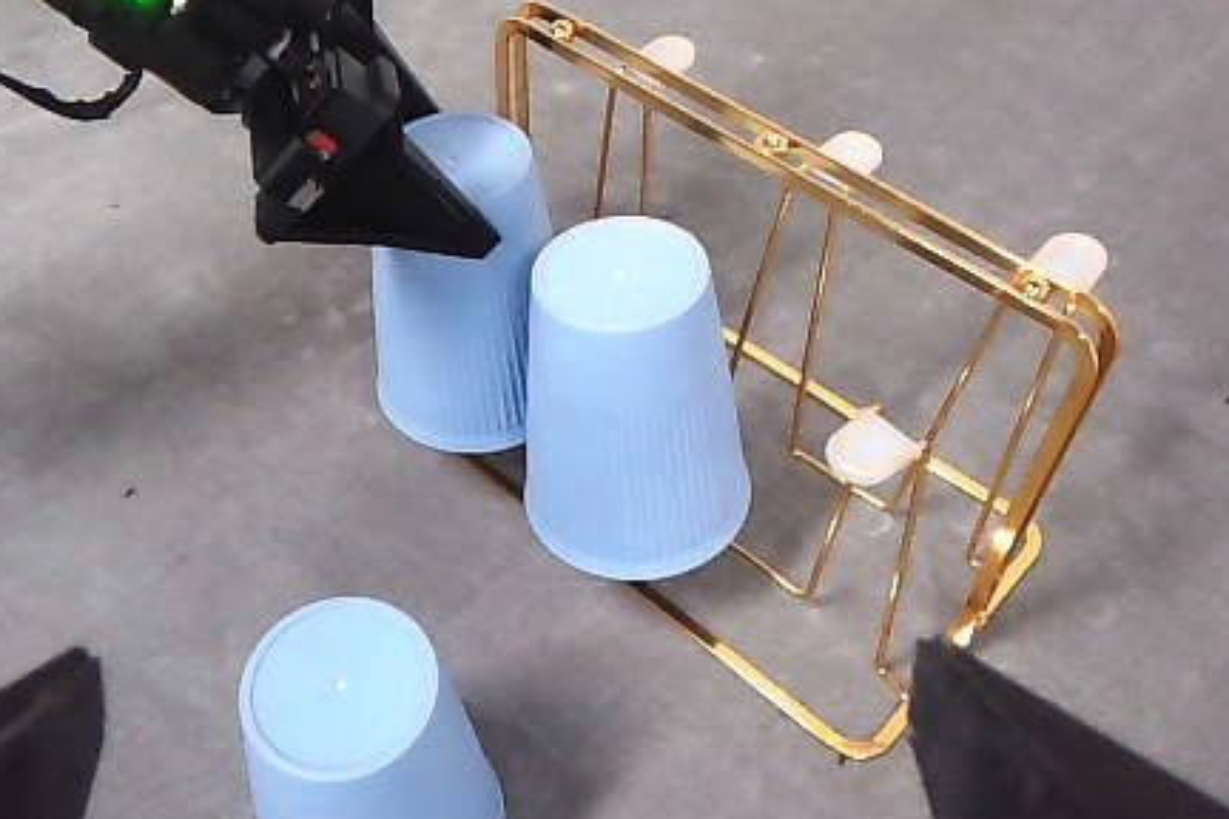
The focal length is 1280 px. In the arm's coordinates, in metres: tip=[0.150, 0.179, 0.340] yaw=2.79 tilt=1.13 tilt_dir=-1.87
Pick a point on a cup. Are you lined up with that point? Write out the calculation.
Cup: pixel (638, 476)
Going straight down, the gripper lands: below the picture
Error right in the picture ≈ 0.023 m
Error up in the picture ≈ 0.200 m
Picture right, in the arm's axes = (cos(yaw), sin(yaw)) = (cos(2.79), sin(2.79)) = (-0.939, 0.344)
Picture up, in the arm's axes = (-sin(yaw), cos(yaw)) = (-0.344, -0.939)
Move = error right × picture right + error up × picture up = 0.023 × (-0.939, 0.344) + 0.200 × (-0.344, -0.939) = (-0.090, -0.180) m
Target = tip + move = (0.150, 0.179) + (-0.090, -0.180) = (0.060, -0.001) m
Length of the move = √((-0.090)² + (-0.180)²) = 0.201 m
Lined up (within 0.02 m)? 0.201 ≥ 0.02, so no
